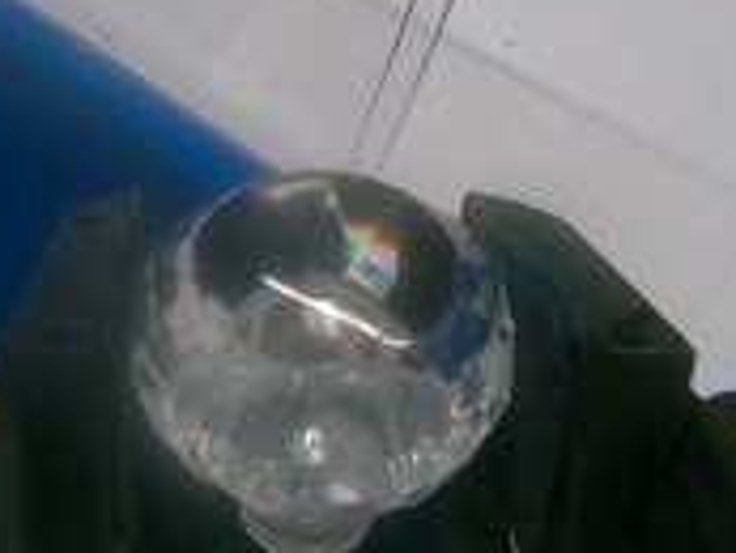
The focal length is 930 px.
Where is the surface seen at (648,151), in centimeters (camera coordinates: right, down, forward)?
(5.7, -2.6, 20.3)

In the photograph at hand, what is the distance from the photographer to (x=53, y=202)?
6.25 inches

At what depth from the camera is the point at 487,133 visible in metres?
0.202

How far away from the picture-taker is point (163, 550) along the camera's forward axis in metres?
0.093

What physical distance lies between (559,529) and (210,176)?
0.100 meters

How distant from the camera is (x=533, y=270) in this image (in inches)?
3.51

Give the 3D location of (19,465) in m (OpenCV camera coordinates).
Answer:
(-0.025, 0.014, 0.064)

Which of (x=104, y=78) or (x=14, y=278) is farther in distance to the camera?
(x=104, y=78)

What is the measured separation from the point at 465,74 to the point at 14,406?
16.1 cm

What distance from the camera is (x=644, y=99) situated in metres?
0.214

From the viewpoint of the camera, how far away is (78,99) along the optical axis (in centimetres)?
17.6

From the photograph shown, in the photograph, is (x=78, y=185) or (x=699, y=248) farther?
(x=699, y=248)

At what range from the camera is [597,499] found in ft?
0.269

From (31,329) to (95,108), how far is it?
0.110m

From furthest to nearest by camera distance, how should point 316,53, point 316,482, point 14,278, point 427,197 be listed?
point 316,53 > point 427,197 > point 14,278 > point 316,482

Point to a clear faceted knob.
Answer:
(316,350)

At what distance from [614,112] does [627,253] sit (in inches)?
1.62

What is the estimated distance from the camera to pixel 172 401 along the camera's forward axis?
0.073 m
